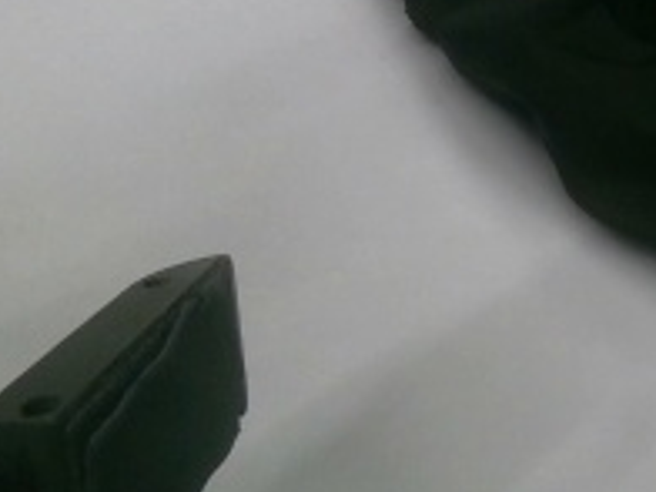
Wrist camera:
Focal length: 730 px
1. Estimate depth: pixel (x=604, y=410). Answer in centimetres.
approximately 13.5 centimetres
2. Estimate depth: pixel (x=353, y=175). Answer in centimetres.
approximately 16.1 centimetres
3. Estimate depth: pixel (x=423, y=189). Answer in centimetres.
approximately 15.8 centimetres
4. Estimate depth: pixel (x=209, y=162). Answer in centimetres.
approximately 16.3 centimetres
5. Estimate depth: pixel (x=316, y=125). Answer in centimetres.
approximately 16.7 centimetres
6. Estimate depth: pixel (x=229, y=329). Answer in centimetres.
approximately 9.6 centimetres
